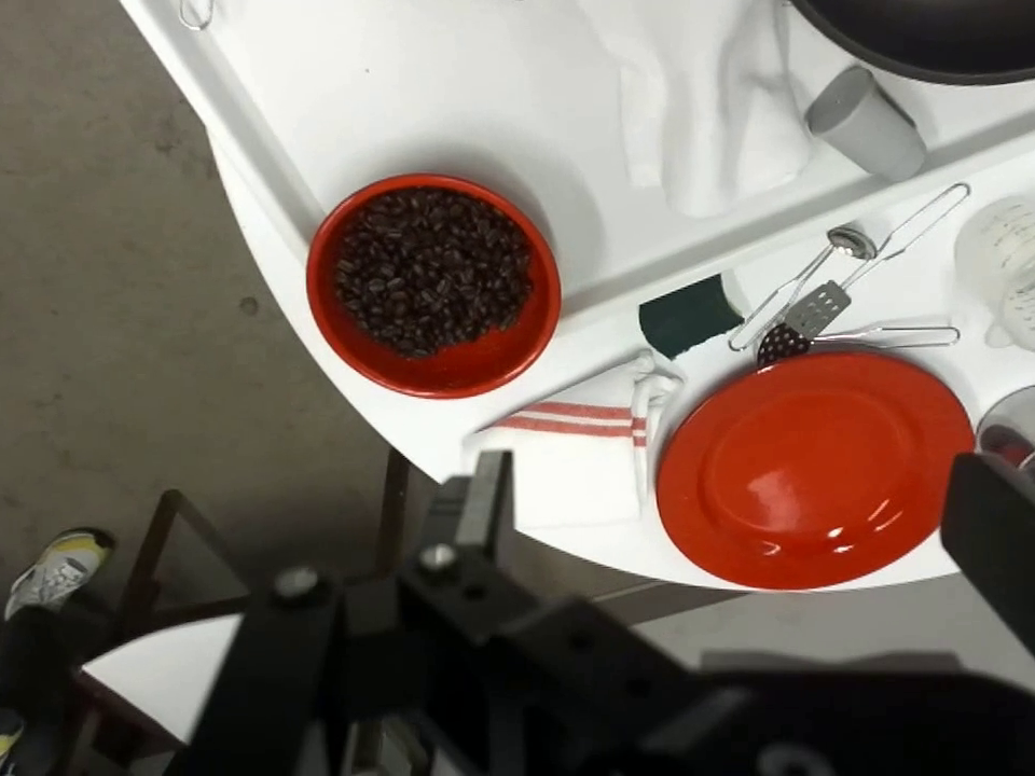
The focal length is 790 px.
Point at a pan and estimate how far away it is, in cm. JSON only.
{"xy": [984, 31], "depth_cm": 45.7}
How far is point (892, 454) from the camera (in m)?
0.643
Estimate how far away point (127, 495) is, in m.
1.658
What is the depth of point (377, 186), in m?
0.472
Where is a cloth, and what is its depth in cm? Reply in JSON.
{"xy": [715, 120], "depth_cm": 47.5}
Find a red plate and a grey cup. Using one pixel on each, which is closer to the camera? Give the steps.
Red plate: at (813, 470), depth ≈ 65.5 cm
Grey cup: at (867, 123), depth ≈ 46.7 cm
Compare the depths: 46.7 < 65.5
Closer: grey cup
